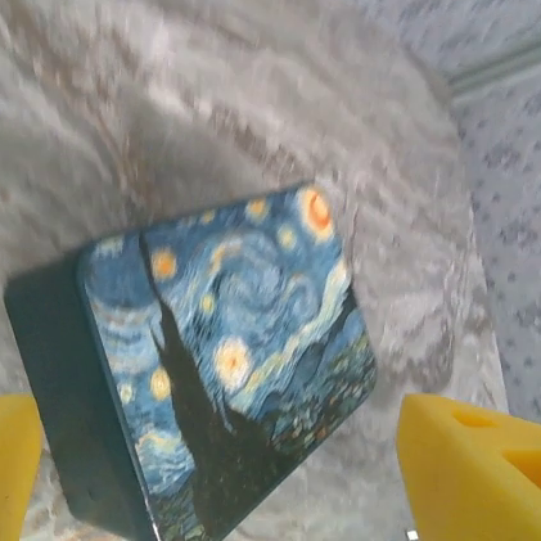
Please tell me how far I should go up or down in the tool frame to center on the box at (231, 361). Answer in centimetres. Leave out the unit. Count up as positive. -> -7.5
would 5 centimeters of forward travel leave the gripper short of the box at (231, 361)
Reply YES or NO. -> YES.
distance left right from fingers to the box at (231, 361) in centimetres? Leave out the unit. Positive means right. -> 0.7
